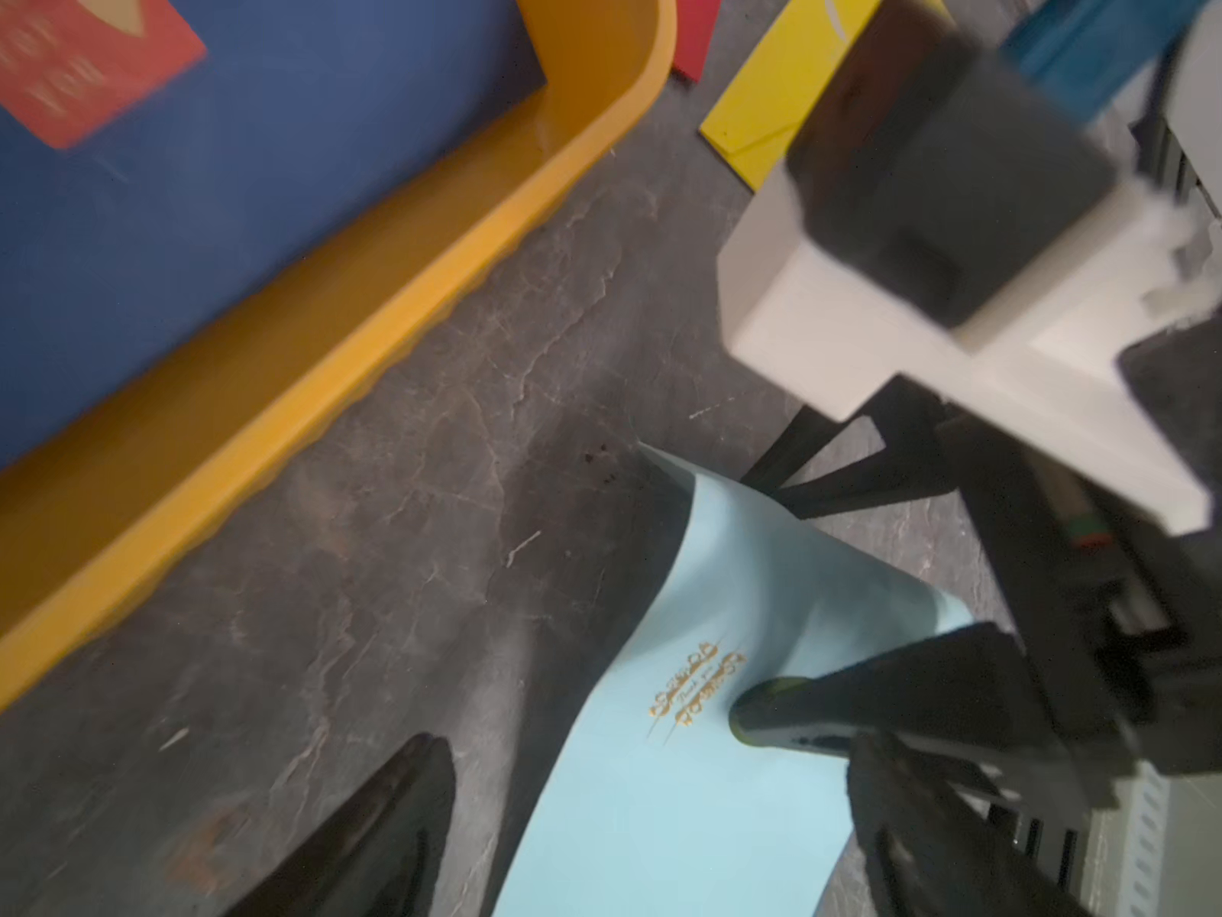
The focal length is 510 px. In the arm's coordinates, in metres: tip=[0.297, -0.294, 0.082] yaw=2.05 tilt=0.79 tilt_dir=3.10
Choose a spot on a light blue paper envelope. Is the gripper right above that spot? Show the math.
Light blue paper envelope: at (681, 823)
Going straight down, the gripper lands at: (544, 677)
Error right in the image ≈ 0.045 m
Error up in the image ≈ -0.044 m
Image right, in the arm's axes = (cos(yaw), sin(yaw)) = (cos(2.05), sin(2.05)) = (-0.461, 0.887)
Image up, in the arm's axes = (-sin(yaw), cos(yaw)) = (-0.887, -0.461)
Move = error right · image right + error up · image up = 0.045 · (-0.461, 0.887) + (-0.044) · (-0.887, -0.461) = (0.018, 0.060) m
New position = tip + move = (0.297, -0.294) + (0.018, 0.060) = (0.315, -0.234) m
Distance to move = √(0.018² + 0.060²) = 0.063 m
Lined up (within 0.02 m)? 0.063 ≥ 0.02, so no
